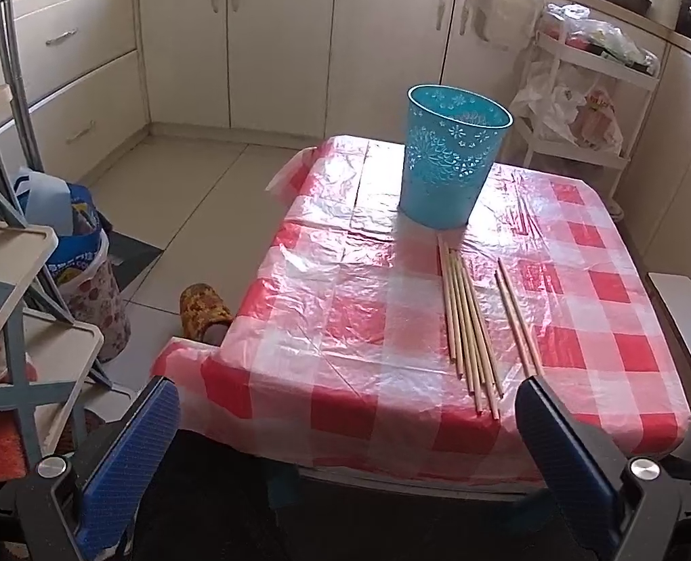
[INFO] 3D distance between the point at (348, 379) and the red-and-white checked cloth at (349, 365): 1.6cm.
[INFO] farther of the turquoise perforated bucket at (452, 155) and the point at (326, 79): The point at (326, 79).
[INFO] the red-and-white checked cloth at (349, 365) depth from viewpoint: 36.8cm.
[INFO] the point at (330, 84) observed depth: 130.6cm.
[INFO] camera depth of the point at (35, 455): 33.0cm.
